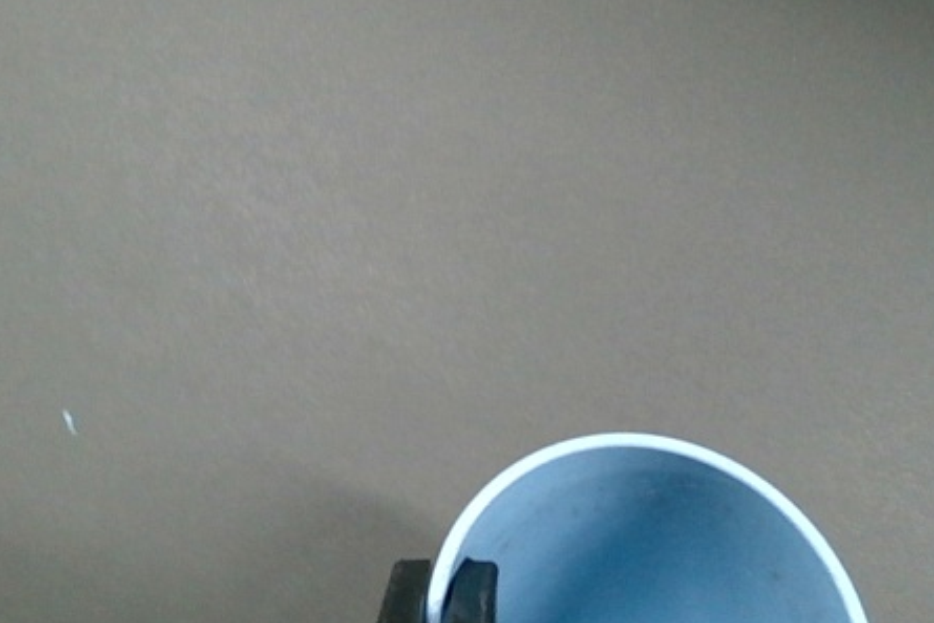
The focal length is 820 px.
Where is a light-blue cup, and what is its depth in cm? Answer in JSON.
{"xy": [643, 550], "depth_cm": 19.4}
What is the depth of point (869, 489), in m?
0.28
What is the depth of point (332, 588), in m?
0.28
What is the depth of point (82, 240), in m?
0.31
